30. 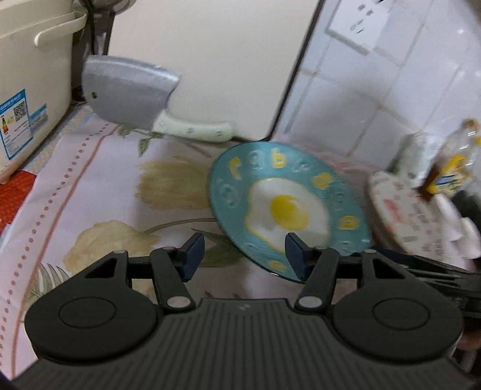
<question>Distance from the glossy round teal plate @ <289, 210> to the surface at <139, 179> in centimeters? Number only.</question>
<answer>17.6</answer>
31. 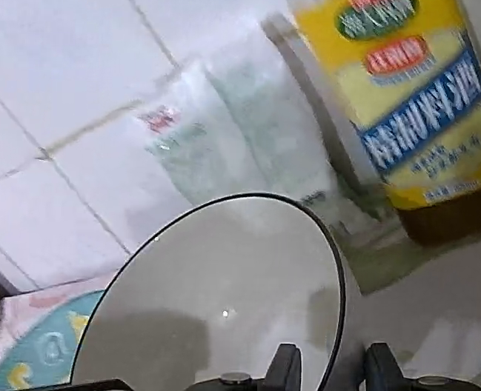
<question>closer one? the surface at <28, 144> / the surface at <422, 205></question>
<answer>surface at <422, 205></answer>
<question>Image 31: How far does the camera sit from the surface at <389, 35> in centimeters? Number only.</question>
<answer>23.9</answer>
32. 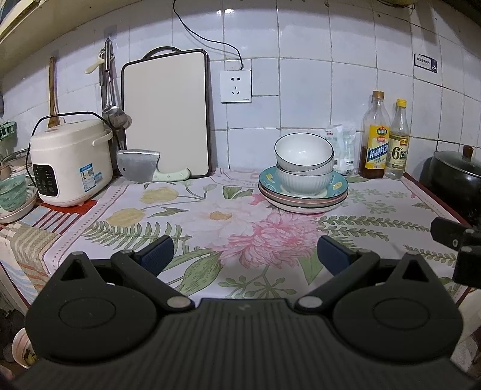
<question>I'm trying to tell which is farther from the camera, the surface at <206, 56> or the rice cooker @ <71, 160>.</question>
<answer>surface at <206, 56></answer>
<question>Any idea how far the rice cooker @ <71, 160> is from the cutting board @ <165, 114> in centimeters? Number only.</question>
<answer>29.6</answer>
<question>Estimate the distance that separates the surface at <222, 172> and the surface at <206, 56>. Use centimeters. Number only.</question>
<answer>34.1</answer>
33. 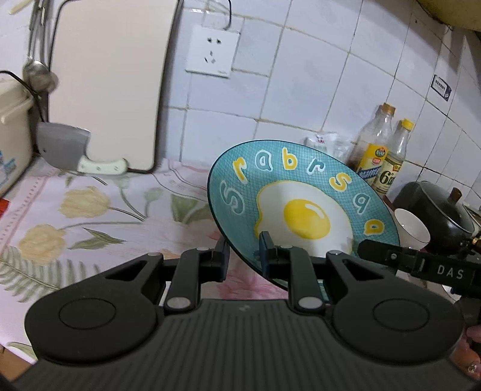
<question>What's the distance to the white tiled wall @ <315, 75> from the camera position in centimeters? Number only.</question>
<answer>41.1</answer>
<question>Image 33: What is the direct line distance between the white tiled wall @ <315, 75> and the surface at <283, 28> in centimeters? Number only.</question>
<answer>11.9</answer>
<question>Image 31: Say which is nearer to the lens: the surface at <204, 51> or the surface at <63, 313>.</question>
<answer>surface at <204, 51></answer>
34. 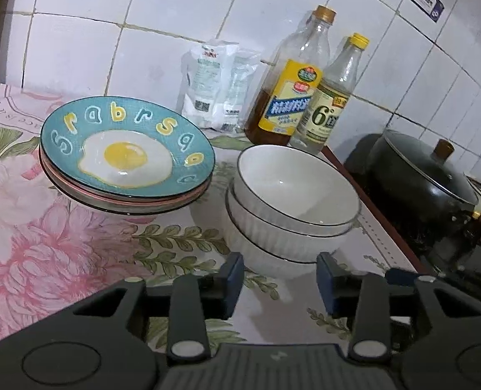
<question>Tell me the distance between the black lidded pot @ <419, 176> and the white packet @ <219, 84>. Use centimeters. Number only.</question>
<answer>36.7</answer>
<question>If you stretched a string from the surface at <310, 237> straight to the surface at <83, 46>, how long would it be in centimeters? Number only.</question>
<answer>42.4</answer>
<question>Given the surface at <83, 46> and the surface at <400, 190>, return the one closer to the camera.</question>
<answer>surface at <83, 46></answer>
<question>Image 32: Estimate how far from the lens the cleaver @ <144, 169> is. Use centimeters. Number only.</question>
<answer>62.6</answer>
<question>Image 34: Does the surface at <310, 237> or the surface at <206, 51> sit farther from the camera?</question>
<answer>surface at <206, 51></answer>
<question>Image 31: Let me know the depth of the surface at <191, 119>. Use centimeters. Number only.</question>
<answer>33.7</answer>
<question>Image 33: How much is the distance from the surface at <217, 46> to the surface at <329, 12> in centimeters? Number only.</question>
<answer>24.4</answer>
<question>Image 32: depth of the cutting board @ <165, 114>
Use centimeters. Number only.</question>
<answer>59.2</answer>
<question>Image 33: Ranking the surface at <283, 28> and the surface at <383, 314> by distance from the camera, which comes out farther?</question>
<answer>surface at <283, 28></answer>
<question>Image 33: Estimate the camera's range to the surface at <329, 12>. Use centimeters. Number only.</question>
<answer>32.6</answer>
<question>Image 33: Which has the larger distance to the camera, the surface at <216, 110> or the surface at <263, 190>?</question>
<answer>surface at <216, 110></answer>
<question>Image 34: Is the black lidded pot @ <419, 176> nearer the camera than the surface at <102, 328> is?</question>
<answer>No.</answer>
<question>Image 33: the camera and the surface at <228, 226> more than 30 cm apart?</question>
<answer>No.</answer>
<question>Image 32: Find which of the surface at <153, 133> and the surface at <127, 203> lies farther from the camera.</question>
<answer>surface at <153, 133></answer>
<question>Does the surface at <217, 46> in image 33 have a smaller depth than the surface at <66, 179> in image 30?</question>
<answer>No.</answer>
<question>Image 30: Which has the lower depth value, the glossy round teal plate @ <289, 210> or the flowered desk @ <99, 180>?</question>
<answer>flowered desk</answer>
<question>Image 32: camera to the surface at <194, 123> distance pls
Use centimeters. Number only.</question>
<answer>59.4</answer>
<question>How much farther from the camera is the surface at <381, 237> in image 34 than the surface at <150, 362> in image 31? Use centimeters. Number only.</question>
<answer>24.5</answer>
